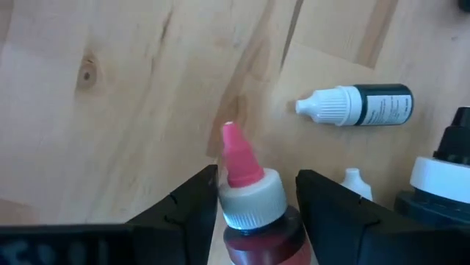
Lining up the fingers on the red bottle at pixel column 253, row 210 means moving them 0.004 m to the left and 0.001 m down.
